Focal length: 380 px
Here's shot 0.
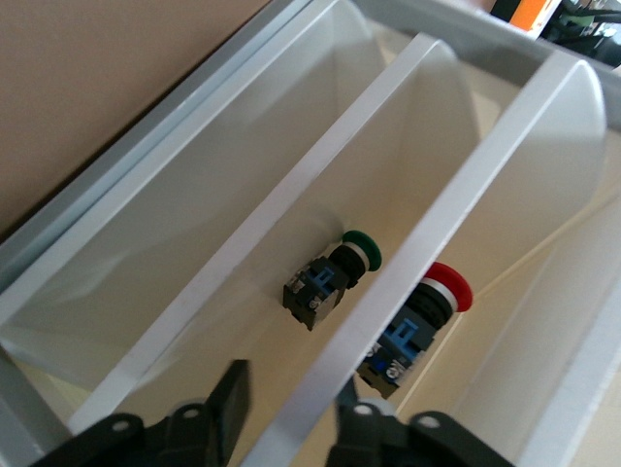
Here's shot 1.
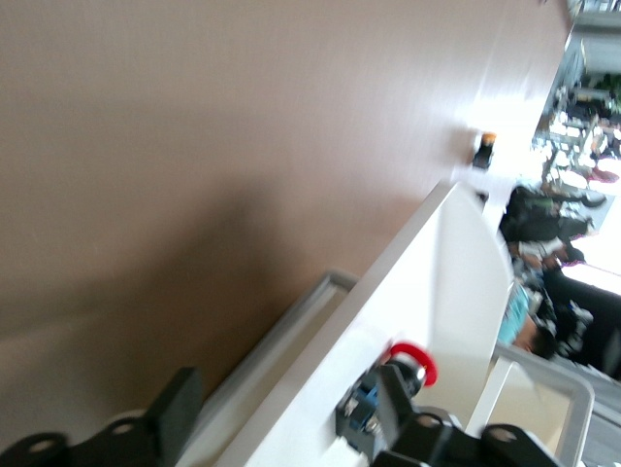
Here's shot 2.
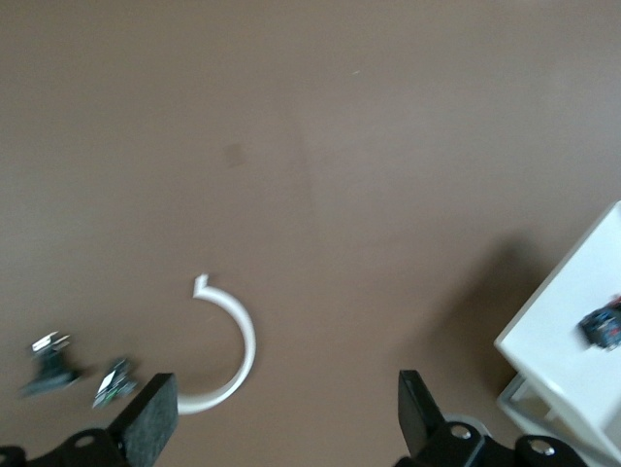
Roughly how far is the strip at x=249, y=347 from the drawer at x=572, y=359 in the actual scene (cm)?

41.7 centimetres

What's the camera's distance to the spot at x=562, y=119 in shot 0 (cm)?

19.4 centimetres

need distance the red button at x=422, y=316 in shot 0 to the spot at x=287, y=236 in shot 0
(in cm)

9.4 centimetres

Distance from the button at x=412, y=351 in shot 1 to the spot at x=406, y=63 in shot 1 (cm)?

34.1 centimetres

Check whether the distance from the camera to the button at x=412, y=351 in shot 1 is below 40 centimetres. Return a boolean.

true

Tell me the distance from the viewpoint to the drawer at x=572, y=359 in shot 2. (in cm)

46.7 centimetres

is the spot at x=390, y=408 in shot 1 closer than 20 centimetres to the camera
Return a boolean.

true

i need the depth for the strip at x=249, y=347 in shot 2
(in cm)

52.0 centimetres

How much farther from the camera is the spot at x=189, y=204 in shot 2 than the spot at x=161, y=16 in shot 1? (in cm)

28.9 centimetres

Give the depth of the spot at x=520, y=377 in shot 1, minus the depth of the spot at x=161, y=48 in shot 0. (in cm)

22.9 centimetres

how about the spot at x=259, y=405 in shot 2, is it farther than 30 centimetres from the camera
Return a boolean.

true

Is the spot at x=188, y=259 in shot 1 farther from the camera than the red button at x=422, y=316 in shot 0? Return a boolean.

true

